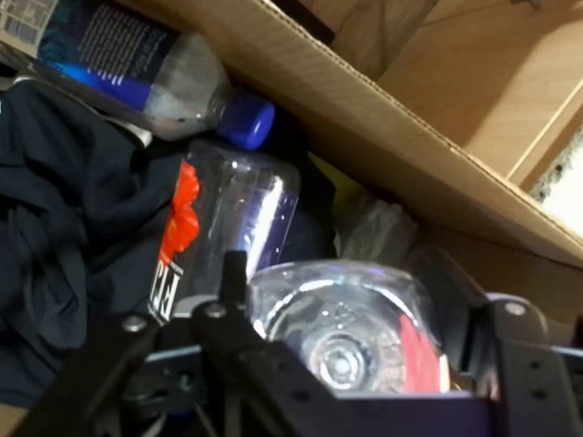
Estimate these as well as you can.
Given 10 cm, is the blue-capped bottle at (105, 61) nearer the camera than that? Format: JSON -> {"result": false}
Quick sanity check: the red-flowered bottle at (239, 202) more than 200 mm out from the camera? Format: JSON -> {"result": true}
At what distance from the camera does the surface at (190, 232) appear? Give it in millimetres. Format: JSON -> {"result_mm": 297}
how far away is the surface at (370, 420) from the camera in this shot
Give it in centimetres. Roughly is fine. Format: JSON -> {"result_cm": 9}
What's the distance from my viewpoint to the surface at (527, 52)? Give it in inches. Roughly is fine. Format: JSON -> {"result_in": 34}
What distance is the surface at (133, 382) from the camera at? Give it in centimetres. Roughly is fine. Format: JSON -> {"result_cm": 10}
